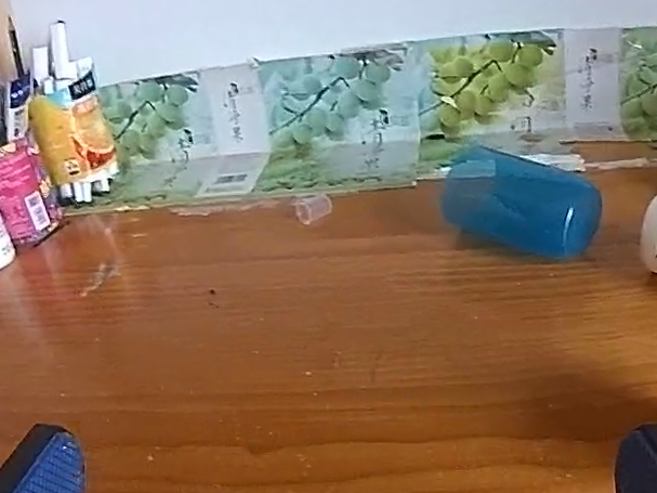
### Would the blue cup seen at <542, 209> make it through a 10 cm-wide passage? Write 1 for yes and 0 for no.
1

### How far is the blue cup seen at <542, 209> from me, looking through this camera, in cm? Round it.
Roughly 43 cm from the viewpoint.

